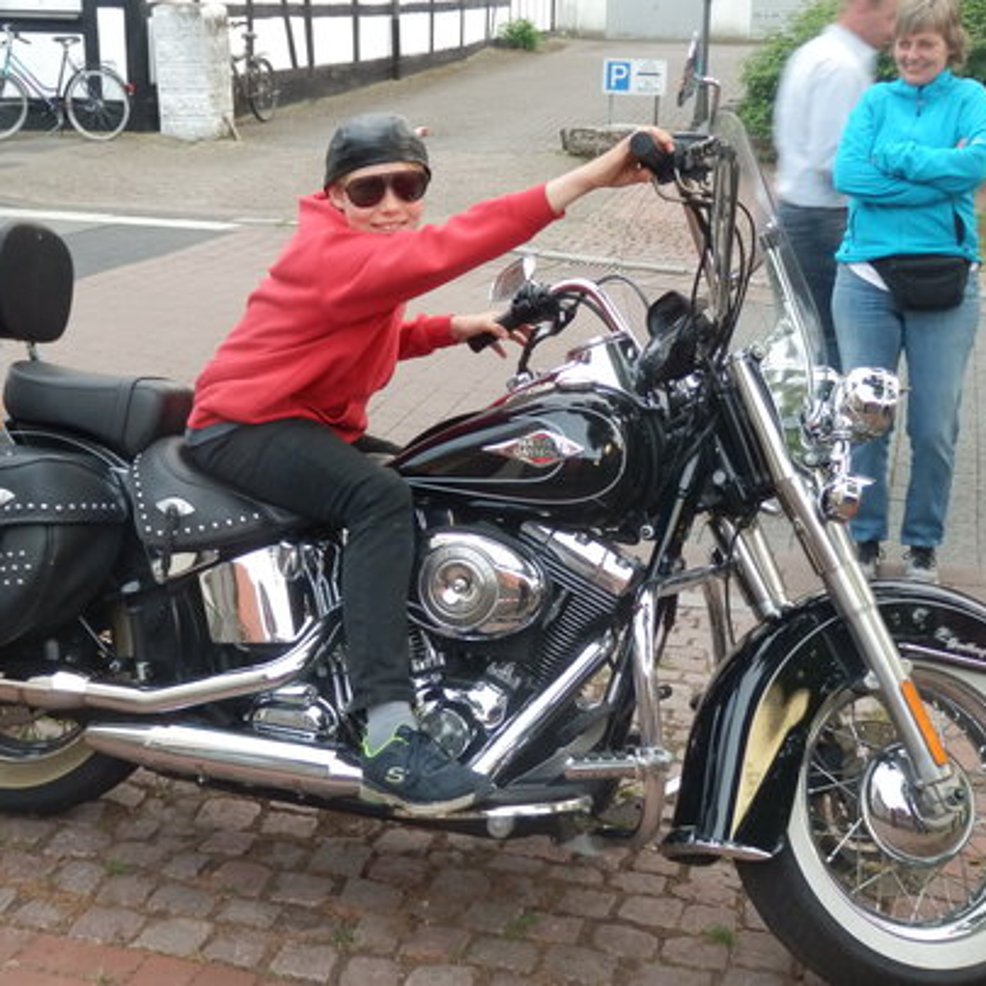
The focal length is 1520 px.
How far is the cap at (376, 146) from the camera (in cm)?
250.0
